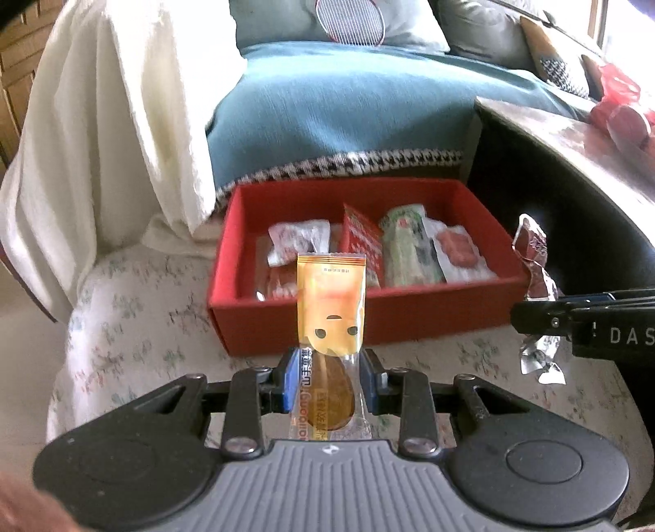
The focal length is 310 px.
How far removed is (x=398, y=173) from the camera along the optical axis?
14.64 inches

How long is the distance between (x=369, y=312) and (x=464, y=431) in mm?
149

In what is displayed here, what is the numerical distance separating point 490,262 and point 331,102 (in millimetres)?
250

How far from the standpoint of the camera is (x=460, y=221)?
360 mm

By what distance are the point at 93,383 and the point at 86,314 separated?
0.093 metres

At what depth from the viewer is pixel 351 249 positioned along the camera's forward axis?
0.289 meters

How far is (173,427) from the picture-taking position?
0.061 meters

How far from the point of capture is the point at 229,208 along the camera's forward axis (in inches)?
11.47

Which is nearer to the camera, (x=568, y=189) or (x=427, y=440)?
(x=427, y=440)

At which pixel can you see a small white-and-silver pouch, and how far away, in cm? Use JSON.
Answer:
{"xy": [297, 242], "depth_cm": 28.9}

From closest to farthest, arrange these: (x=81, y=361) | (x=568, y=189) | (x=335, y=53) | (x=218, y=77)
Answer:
(x=81, y=361) → (x=568, y=189) → (x=218, y=77) → (x=335, y=53)

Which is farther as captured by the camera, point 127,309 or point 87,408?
point 127,309

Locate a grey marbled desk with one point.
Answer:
(581, 143)

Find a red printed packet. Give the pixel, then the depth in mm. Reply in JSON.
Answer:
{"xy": [362, 242], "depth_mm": 308}

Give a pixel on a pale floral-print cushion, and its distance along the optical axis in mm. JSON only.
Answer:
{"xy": [136, 327], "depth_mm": 264}

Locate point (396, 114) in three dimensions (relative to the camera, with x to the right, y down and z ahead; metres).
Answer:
(0.081, -0.207, 0.326)

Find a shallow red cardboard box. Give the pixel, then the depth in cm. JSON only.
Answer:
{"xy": [286, 323], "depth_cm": 22.1}

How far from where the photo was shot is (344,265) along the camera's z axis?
18.1cm

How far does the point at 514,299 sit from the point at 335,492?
24.3cm

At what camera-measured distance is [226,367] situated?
244 mm

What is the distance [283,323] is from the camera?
0.221 metres

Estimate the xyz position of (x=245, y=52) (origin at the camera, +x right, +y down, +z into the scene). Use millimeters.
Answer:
(-199, -544, 545)

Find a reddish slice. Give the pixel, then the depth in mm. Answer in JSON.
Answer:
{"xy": [458, 254], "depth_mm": 295}
